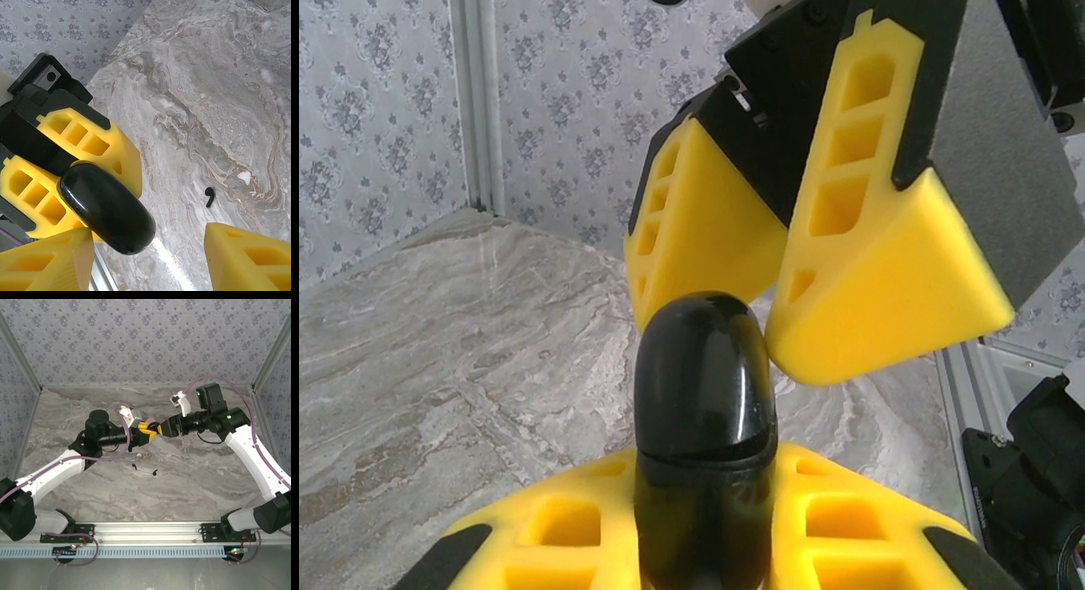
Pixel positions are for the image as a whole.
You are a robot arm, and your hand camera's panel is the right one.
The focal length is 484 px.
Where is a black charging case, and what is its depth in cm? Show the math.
Pixel: (705, 430)
Edges: (636, 440), (778, 440)
Apparent size = 778 - 636 = 142 px
Physical size ≈ 2.0 cm
Distance = focal length * physical size / apparent size = 484 * 2.0 / 142 = 6.8 cm
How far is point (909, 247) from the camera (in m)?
0.072
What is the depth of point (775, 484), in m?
0.072
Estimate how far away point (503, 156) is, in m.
0.774
